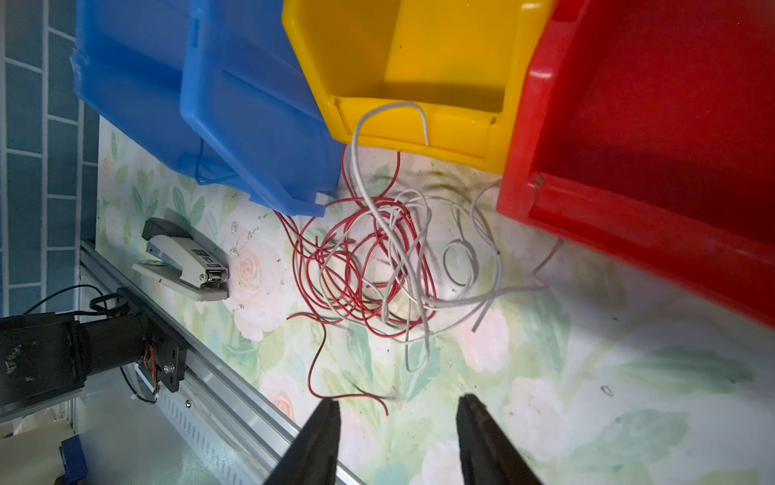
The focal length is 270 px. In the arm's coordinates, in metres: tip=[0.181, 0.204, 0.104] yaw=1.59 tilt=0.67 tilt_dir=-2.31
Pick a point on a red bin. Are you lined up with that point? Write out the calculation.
Red bin: pixel (629, 235)
Going straight down, the gripper lands at: (464, 333)
Gap right in the picture ≈ 0.074 m
Gap up in the picture ≈ 0.057 m
Picture right, in the arm's axes = (cos(yaw), sin(yaw)) = (cos(1.59), sin(1.59)) = (-0.019, 1.000)
Picture up, in the arm's axes = (-sin(yaw), cos(yaw)) = (-1.000, -0.019)
Move = gap right × picture right + gap up × picture up = 0.074 × (-0.019, 1.000) + 0.057 × (-1.000, -0.019) = (-0.058, 0.073) m
New position = tip + move = (0.181, 0.204) + (-0.058, 0.073) = (0.123, 0.277) m
Distance to move = √((-0.058)² + 0.073²) = 0.093 m
Lined up (within 0.02 m)? 0.093 ≥ 0.02, so no
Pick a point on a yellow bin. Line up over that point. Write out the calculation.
Yellow bin: pixel (347, 54)
Going straight down, the gripper lands at: (464, 333)
Gap right in the picture ≈ -0.058 m
Gap up in the picture ≈ 0.157 m
Picture right, in the arm's axes = (cos(yaw), sin(yaw)) = (cos(1.59), sin(1.59)) = (-0.019, 1.000)
Picture up, in the arm's axes = (-sin(yaw), cos(yaw)) = (-1.000, -0.019)
Move = gap right × picture right + gap up × picture up = -0.058 × (-0.019, 1.000) + 0.157 × (-1.000, -0.019) = (-0.156, -0.061) m
New position = tip + move = (0.181, 0.204) + (-0.156, -0.061) = (0.025, 0.143) m
Distance to move = √((-0.156)² + (-0.061)²) = 0.168 m
Already lined up (within 0.02 m)? 0.168 ≥ 0.02, so no
